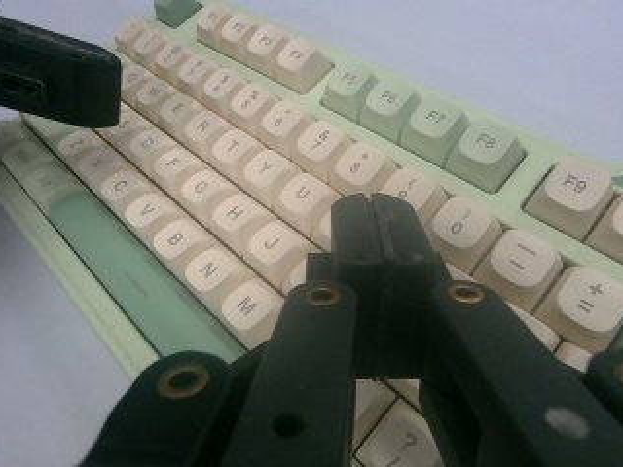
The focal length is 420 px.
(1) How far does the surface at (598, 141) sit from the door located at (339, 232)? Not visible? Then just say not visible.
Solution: not visible
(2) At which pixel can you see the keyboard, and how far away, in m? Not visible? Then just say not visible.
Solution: (472, 158), 0.126 m
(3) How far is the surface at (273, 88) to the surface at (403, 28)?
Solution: 0.100 m
